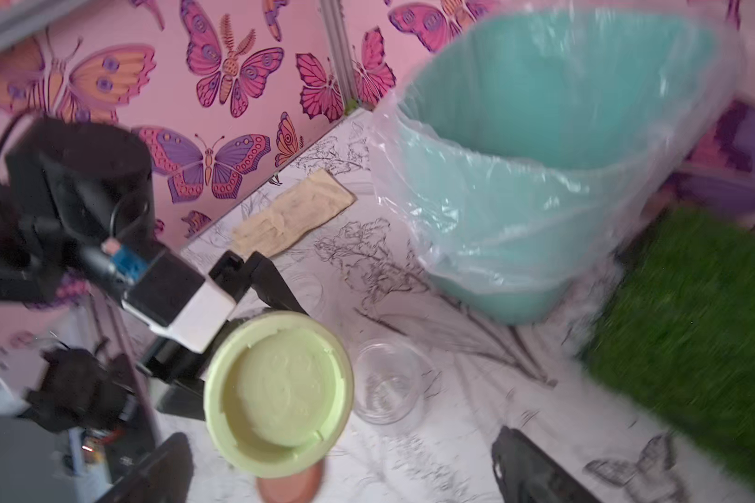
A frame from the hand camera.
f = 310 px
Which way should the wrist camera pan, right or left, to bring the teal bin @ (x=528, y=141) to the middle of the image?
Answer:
Right.
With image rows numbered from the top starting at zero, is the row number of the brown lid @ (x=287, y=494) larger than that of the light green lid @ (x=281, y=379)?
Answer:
Yes.
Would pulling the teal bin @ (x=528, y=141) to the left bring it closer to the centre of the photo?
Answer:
Yes.
